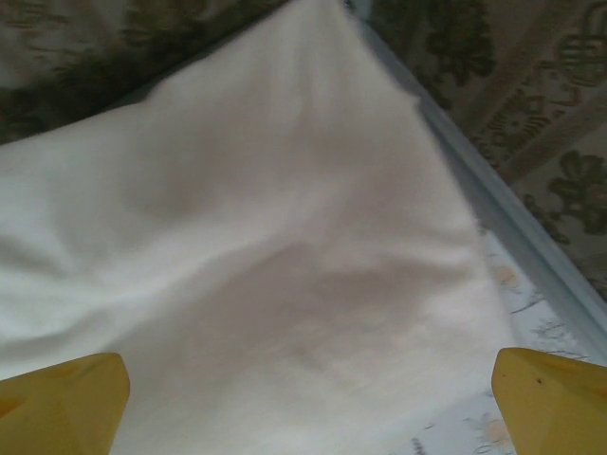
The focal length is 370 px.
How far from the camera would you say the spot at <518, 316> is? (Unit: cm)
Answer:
23.4
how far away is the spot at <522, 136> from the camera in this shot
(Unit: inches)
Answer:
9.8
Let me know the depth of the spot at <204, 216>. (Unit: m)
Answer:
0.167
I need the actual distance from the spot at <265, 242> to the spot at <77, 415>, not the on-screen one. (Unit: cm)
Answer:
10.5
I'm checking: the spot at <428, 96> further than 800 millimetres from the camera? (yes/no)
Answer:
no
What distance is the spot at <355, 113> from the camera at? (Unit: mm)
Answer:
169
